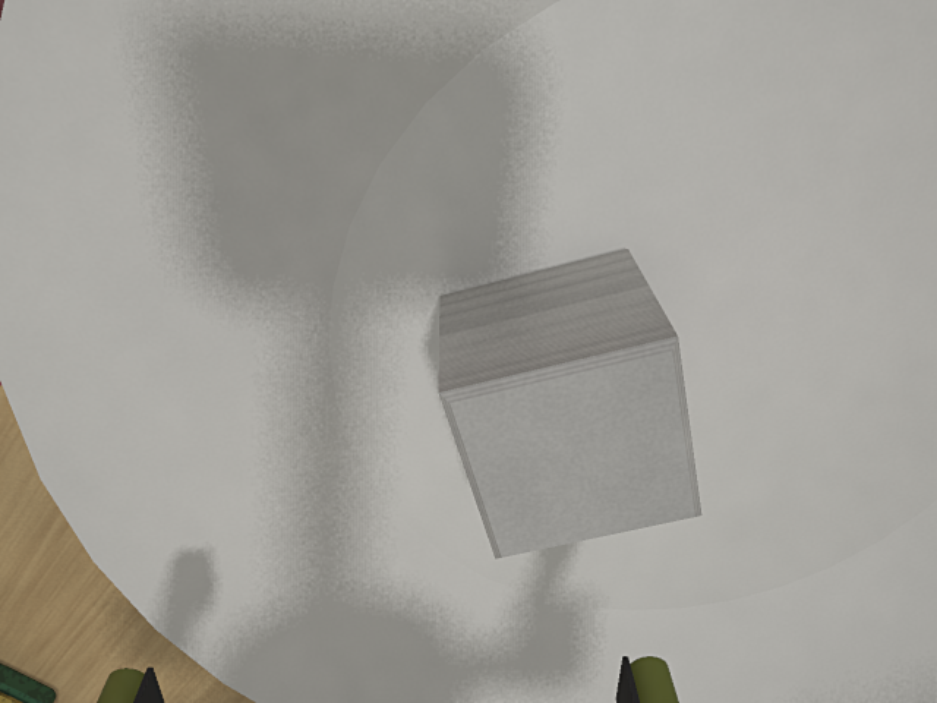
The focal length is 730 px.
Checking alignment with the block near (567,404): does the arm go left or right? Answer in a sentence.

To line up with the block near (567,404), the gripper must shift right.

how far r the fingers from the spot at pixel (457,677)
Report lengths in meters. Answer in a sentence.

From the fingertips, the distance to the spot at pixel (457,677) comes to 0.072 m.

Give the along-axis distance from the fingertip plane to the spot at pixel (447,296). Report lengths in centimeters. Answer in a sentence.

The approach-axis offset between the TCP and the spot at pixel (447,296) is 4.8 cm.

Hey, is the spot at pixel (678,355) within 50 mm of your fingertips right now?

No

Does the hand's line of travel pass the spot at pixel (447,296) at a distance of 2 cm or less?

No

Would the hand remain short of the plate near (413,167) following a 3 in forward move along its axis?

No

